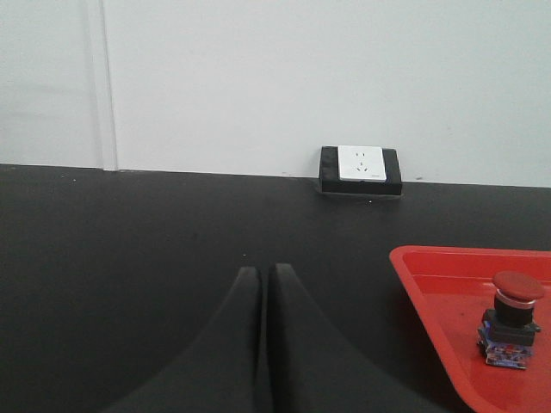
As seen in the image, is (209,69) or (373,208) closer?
(373,208)

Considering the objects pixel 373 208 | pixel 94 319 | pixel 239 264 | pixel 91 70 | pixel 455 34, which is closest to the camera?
pixel 94 319

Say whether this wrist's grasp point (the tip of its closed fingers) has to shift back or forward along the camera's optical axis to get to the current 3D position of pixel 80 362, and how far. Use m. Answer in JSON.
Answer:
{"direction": "forward", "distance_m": 0.237}

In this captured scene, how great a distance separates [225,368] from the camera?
70 mm

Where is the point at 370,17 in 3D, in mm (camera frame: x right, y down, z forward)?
(186, -305, 767)

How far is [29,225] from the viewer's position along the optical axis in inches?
24.15

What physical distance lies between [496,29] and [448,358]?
658 millimetres

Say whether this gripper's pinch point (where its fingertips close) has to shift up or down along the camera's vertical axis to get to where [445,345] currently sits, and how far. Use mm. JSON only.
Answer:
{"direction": "down", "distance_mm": 96}

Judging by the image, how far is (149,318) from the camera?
1.370ft

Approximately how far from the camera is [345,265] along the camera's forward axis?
529 mm

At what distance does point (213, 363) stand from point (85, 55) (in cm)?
86.2

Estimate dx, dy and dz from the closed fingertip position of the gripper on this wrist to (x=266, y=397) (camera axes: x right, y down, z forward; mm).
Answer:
(0, 130, 207)

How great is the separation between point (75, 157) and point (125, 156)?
10.5 centimetres

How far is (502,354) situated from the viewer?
36.1 centimetres

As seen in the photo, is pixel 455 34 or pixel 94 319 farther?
pixel 455 34

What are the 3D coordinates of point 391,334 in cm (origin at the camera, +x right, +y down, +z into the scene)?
(11.7, 13.8, 40.3)

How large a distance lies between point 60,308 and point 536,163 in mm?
860

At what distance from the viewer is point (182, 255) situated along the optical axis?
21.29 inches

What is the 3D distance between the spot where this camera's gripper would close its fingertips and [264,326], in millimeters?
297

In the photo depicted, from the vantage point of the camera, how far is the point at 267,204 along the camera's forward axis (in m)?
0.722

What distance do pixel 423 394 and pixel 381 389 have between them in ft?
1.047

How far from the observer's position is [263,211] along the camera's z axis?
692mm

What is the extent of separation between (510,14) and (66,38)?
80.4 cm

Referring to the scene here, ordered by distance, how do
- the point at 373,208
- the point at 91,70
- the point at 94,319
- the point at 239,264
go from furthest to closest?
1. the point at 91,70
2. the point at 373,208
3. the point at 239,264
4. the point at 94,319

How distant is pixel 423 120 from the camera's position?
32.54 inches

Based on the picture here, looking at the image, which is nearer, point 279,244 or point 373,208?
point 279,244

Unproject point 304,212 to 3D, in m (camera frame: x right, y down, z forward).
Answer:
(0.062, 0.041, 0.694)
